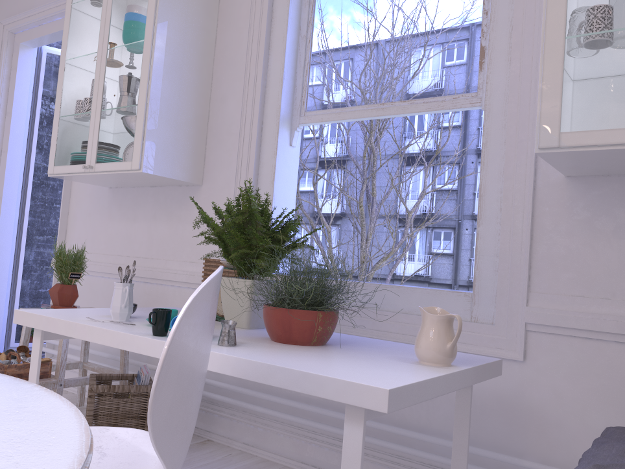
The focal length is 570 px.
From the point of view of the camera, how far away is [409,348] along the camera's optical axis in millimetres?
1840

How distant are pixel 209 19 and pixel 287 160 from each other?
35.1 inches

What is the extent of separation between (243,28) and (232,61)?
0.18 meters

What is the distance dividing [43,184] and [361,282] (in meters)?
3.24

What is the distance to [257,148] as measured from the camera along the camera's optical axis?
2849mm

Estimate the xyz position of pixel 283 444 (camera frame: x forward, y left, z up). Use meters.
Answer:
(2.55, 0.13, -0.93)

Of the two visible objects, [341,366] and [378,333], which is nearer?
[341,366]

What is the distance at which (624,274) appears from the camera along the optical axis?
1840 mm

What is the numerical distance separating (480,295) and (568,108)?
0.80 metres

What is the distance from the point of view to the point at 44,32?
13.9ft

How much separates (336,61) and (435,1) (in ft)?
1.75

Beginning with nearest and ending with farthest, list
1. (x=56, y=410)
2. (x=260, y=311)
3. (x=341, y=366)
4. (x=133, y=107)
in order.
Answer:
(x=56, y=410)
(x=341, y=366)
(x=260, y=311)
(x=133, y=107)

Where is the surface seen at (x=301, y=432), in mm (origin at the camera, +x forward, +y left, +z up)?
(2509, 47, -864)

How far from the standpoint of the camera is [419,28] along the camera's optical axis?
253 centimetres

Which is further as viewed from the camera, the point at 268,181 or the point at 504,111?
the point at 268,181

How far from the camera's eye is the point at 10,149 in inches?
174

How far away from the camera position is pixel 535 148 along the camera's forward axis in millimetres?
1663

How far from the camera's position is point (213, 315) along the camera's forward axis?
3.56 feet

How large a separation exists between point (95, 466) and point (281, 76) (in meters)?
2.11

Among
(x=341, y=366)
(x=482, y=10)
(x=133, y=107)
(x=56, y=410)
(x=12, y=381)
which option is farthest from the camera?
(x=133, y=107)

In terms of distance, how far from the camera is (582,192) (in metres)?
1.94

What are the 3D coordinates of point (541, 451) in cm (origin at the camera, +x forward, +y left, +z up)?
(194, -77, -73)

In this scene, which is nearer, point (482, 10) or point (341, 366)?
point (341, 366)
